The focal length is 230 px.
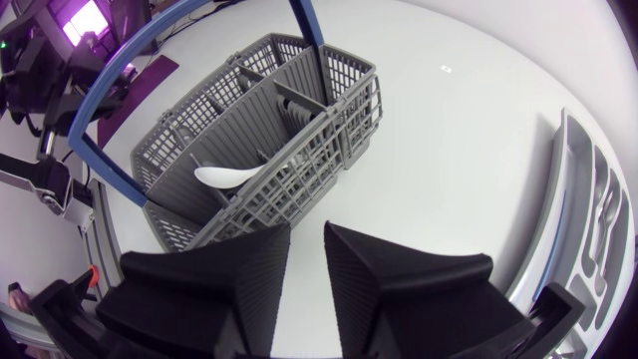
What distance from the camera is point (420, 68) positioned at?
0.327 meters

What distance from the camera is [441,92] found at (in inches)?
11.58

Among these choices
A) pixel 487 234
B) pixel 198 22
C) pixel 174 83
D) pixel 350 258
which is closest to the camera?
pixel 350 258

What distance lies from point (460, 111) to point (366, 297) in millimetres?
324

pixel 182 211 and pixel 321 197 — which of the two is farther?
pixel 321 197

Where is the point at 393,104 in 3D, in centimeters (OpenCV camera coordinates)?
(11.8, -9.1, 29.8)

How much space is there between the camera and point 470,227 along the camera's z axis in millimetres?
198

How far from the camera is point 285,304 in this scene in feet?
0.662

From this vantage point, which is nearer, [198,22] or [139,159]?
[139,159]

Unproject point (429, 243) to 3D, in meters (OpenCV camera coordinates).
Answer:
(0.124, 0.079, 0.203)

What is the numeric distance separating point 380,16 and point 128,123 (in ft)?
2.274

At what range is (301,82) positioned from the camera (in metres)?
0.225

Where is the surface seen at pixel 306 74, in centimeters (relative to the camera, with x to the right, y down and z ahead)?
(-0.3, -9.8, 22.2)

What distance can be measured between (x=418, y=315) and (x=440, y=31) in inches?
21.71

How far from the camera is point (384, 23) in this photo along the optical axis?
0.418m

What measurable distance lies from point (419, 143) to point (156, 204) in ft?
0.980

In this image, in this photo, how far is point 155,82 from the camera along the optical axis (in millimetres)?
511

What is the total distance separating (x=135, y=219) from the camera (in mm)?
292

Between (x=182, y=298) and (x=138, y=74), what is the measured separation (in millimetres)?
915

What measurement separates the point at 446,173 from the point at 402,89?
0.482 ft

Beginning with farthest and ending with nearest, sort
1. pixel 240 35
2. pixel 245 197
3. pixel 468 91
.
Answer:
pixel 240 35
pixel 468 91
pixel 245 197

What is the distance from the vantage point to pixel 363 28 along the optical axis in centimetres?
41.6

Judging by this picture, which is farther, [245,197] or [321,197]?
[321,197]
